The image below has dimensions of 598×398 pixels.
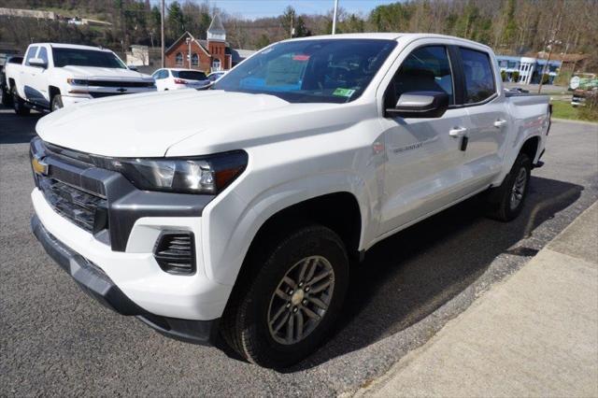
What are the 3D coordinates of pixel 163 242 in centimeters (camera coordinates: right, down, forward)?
(-58, 19, 185)

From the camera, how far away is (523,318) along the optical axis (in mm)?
3051

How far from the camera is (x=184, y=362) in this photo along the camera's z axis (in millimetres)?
2451

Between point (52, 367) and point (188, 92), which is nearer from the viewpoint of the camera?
point (52, 367)

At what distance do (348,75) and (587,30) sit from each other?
42279mm

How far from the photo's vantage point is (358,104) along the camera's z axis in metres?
2.58

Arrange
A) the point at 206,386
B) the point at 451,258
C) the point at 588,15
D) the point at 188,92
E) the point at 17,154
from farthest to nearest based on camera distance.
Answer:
the point at 588,15
the point at 17,154
the point at 451,258
the point at 188,92
the point at 206,386

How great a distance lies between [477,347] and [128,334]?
2148 mm

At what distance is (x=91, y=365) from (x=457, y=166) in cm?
296

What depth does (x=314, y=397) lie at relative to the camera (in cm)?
225

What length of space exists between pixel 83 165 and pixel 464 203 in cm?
482

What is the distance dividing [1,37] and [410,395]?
7173 centimetres

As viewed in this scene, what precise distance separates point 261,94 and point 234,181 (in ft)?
4.10

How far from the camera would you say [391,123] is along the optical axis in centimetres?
273

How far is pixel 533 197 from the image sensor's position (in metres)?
6.51

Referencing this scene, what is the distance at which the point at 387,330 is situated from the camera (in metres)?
2.89

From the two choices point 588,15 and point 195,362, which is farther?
point 588,15

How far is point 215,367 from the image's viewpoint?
243 cm

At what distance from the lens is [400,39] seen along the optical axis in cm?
312

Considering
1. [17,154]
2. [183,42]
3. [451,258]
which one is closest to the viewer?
[451,258]

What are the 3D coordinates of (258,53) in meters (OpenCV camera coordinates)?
(-0.37, -1.32, 3.94)

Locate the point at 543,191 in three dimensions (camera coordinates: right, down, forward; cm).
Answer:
(391, -13, 692)
